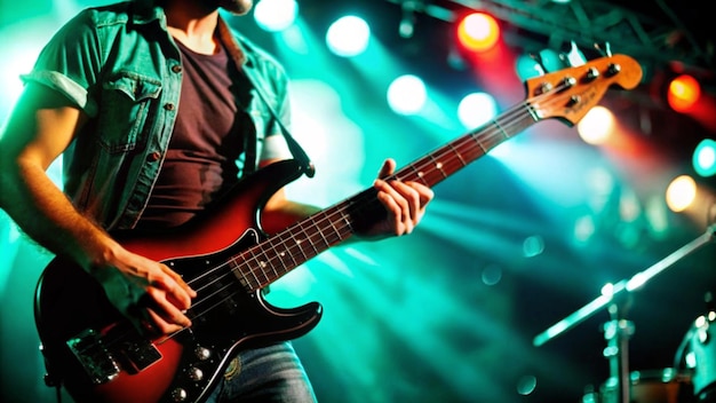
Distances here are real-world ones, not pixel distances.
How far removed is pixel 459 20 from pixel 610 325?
2960 mm

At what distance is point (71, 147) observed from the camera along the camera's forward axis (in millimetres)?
2135

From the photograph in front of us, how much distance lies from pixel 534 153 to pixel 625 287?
2723 mm

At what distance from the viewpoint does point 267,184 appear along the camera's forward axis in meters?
2.09

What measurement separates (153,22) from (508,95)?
445cm

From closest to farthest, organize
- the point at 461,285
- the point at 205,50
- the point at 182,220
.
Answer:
the point at 182,220, the point at 205,50, the point at 461,285

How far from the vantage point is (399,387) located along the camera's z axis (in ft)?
17.5

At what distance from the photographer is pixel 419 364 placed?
5594mm

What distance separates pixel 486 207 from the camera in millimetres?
6125

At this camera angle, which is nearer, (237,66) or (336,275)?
(237,66)

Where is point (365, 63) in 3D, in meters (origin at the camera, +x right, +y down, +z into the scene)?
(0.07, -1.29, 5.43)

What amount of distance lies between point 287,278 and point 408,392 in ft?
5.98

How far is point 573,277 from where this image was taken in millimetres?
6559

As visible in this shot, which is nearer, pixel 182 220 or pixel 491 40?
pixel 182 220

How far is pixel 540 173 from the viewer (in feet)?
21.2

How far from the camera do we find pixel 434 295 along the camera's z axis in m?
5.85

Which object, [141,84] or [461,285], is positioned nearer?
[141,84]

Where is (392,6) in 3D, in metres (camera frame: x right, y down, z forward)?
(0.32, -1.78, 5.30)

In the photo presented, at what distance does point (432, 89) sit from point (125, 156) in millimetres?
4129

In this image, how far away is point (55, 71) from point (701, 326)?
415 centimetres

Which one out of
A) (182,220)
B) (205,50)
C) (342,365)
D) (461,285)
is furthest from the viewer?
(461,285)

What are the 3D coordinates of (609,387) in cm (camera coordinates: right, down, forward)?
(189, 140, 436)

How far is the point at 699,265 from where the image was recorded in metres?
6.70
